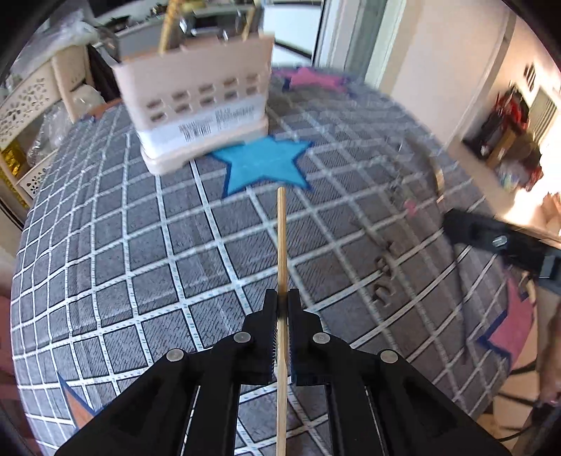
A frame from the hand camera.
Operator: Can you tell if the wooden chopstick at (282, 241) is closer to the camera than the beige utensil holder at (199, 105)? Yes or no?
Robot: Yes.
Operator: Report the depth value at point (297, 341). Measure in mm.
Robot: ~79 mm.
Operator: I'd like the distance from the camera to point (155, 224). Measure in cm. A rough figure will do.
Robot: ~18 cm.
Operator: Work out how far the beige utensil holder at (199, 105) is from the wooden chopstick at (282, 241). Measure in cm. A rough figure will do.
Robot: ~15 cm.
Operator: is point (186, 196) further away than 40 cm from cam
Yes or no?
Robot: No.
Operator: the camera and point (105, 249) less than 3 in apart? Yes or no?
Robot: No.
